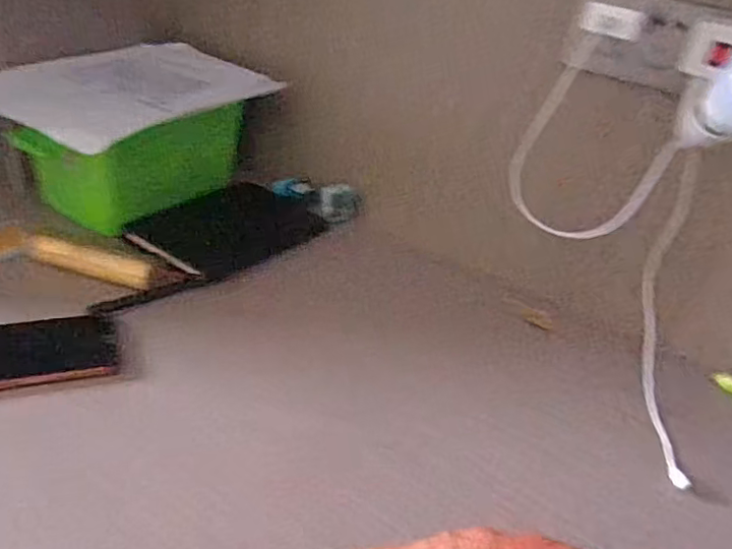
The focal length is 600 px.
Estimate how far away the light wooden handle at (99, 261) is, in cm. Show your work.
Endpoints: (28, 245), (154, 277)
True span ≈ 13.8 cm
Span in pixels = √((154 − 28)² + (277 − 245)²) = 130 px
Distance = focal length × true span ÷ span in pixels = 600 × 13.8 ÷ 130 = 63.7 cm
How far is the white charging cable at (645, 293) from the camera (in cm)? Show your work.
Endpoints: (565, 67), (688, 488)
True span ≈ 40.9 cm
Span in pixels = √((688 − 565)² + (488 − 67)²) = 439 px
Distance = focal length × true span ÷ span in pixels = 600 × 40.9 ÷ 439 = 55.9 cm
